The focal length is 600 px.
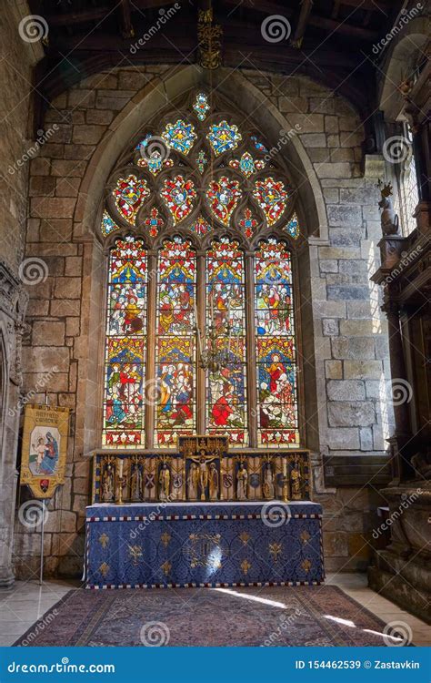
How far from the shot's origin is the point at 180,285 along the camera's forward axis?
7320mm

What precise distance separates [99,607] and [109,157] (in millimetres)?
5037

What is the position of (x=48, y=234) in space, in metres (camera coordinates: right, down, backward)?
(-1.90, -1.22, -6.85)

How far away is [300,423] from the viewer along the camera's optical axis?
22.9ft

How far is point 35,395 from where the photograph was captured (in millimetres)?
6418

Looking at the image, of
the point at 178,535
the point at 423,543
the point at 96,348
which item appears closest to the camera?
the point at 423,543

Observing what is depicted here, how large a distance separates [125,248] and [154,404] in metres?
1.98

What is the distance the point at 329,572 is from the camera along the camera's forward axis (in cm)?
611

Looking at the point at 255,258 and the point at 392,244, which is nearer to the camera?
the point at 392,244

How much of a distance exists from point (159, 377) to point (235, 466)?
1.38m

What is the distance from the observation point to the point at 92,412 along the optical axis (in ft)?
21.8

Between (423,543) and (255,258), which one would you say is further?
(255,258)

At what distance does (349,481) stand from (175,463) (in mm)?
1850

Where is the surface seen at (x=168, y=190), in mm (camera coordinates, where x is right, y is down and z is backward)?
(-591, -1900, -7586)

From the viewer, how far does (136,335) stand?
7.12 meters

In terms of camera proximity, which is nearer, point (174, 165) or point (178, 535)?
point (178, 535)

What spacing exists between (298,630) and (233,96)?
6261 millimetres

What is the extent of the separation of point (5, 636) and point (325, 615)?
2.18m

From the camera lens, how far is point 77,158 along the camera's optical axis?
707 centimetres

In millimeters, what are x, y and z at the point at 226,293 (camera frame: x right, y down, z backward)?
(138, -580, -7305)

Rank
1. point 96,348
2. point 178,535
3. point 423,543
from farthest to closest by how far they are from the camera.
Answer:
1. point 96,348
2. point 178,535
3. point 423,543

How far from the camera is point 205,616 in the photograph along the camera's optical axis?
4332 millimetres

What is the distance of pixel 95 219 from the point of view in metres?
7.29
